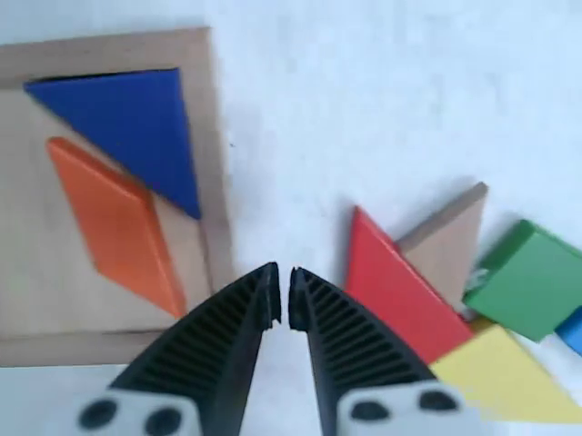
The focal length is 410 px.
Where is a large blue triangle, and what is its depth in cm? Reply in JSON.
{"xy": [130, 113], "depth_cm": 12.4}
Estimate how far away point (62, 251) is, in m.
0.154
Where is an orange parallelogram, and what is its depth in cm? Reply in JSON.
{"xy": [114, 211], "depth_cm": 13.9}
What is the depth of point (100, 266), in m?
0.154
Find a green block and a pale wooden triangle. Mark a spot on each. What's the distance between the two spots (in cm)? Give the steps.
Green block: at (528, 291), depth ~ 14.2 cm
Pale wooden triangle: at (439, 247), depth ~ 13.9 cm
Gap in the image plane ~ 3.5 cm
Depth gap = 14.2 - 13.9 = 0.3 cm
Total distance = sqrt(gap in the image plane**2 + depth gap**2) = sqrt(3.5**2 + 0.3**2) = 3.5 cm
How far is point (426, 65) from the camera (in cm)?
12.3
